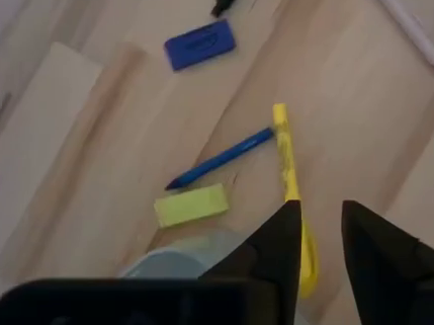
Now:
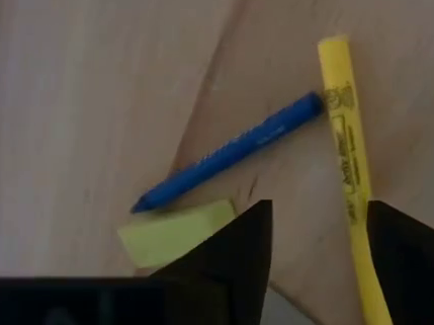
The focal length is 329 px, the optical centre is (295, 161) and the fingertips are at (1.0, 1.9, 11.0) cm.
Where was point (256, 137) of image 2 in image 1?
[242, 146]
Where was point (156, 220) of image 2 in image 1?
[179, 195]
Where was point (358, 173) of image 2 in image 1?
[289, 166]
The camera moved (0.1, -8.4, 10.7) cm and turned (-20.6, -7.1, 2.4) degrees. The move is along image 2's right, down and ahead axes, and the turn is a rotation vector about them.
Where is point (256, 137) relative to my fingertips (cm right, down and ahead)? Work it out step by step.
Same point in image 1: (242, 146)
Lens distortion: small
Without the rotation = (242, 146) rotated by (20.6, 7.1, -2.4) degrees = (278, 22)
Disparity in y = 22 - 137 = -115 px
Pixels from centre = 22 - 161 = -139 px
Depth = (focal length * move down - pixels from centre * move ahead) / disparity = (329 * (-8.4) - (-139) * 10.7) / (-115) = (-2763.6 - (-1487.3)) / (-115) = -1276.3 / (-115) = 11.1 cm
Right of the camera = (x - centre x) * depth / focal length = (256 - 295) * 11.1 / 329 = -1.3 cm
Down from the camera = (y - centre y) * depth / focal length = (137 - 161) * 11.1 / 329 = -0.8 cm
Offset = (right, down, depth) - fingertips = (-1.3, -0.8, 11.1) - (1.0, 1.9, 11.0) = (-2.3, -2.7, 0.1) cm
Would closing now pinch that exact spot? no
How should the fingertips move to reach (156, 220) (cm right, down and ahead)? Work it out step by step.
Same point in image 1: (179, 195)
Lens distortion: small
Without the rotation = (179, 195) rotated by (20.6, 7.1, -2.4) degrees = (220, 80)
Disparity in y = 80 - 220 = -140 px
Pixels from centre = 80 - 161 = -81 px
Depth = (focal length * move down - pixels from centre * move ahead) / disparity = (329 * (-8.4) - (-81) * 10.7) / (-140) = (-2763.6 - (-866.7)) / (-140) = -1896.9 / (-140) = 13.5 cm
Right of the camera = (x - centre x) * depth / focal length = (156 - 295) * 13.5 / 329 = -5.7 cm
Down from the camera = (y - centre y) * depth / focal length = (220 - 161) * 13.5 / 329 = 2.4 cm
Offset = (right, down, depth) - fingertips = (-5.7, 2.4, 13.5) - (1.0, 1.9, 11.0) = (-6.7, 0.5, 2.5) cm
Would closing now pinch that exact spot? no
